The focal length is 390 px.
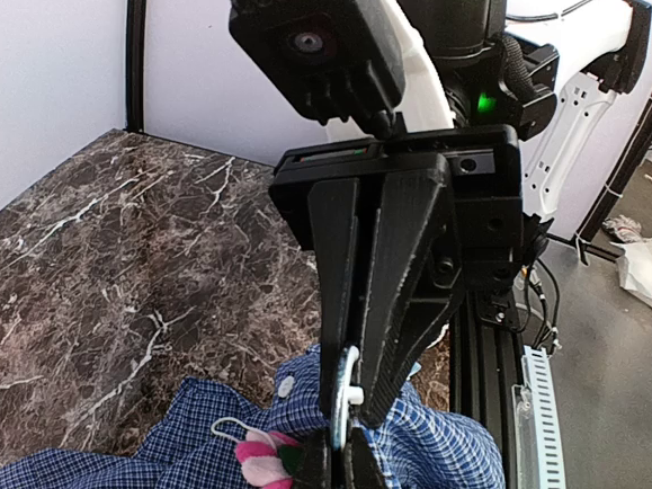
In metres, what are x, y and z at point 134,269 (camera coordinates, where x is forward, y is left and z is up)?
(0.444, 0.240, -0.032)

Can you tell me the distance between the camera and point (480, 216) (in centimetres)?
14.0

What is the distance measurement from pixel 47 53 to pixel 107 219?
299 mm

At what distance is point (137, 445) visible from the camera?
11.34 inches

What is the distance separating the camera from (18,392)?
0.28 m

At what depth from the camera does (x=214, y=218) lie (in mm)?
552

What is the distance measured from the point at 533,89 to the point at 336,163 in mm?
145

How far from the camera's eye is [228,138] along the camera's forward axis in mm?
783

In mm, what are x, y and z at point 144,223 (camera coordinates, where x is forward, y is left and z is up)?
(510, 258, 30)

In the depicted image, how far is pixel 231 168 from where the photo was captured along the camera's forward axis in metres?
0.66

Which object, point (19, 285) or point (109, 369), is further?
point (19, 285)

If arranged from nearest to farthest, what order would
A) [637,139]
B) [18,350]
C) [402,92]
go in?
[402,92], [18,350], [637,139]

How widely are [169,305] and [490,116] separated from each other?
0.38 meters

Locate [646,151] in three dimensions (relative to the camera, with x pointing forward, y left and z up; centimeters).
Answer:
(54.2, -60.9, 17.5)

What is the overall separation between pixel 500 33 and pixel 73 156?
2.324 feet

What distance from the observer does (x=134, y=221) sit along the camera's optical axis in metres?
0.51

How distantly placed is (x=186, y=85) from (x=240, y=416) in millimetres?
671

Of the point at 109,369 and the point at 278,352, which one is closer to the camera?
the point at 109,369

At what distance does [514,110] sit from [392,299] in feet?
0.52

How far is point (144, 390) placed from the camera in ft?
1.09

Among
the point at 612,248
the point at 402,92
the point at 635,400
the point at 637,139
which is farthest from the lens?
the point at 612,248

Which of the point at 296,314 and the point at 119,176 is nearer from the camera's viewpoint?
the point at 296,314

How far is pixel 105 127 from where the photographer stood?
667 mm
